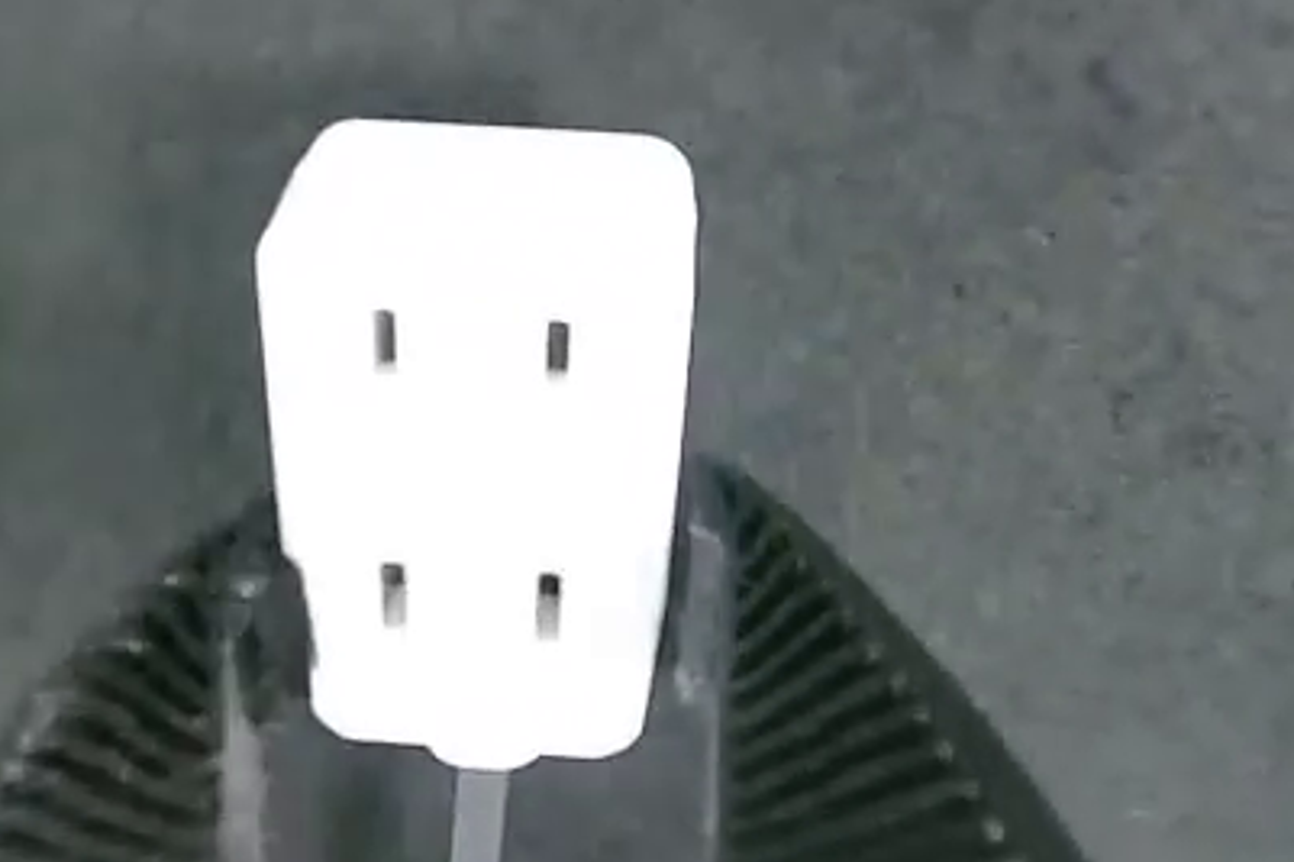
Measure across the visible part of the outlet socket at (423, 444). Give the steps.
Actual span ~ 3.1 cm
Endpoints: (268, 435), (677, 459)
Span in pixels = sqrt((677 - 268)**2 + (459 - 435)**2) = 410 px
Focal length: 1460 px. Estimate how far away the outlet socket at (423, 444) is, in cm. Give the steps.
Depth = focal length * actual span / span in pixels = 1460 * 3.1 / 410 = 11.0 cm
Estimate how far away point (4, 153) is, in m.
0.13
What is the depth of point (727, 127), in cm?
12.8
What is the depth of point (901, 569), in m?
0.15
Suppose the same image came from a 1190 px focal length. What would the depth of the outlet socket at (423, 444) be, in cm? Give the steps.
Depth = focal length * actual span / span in pixels = 1190 * 3.1 / 410 = 9.0 cm
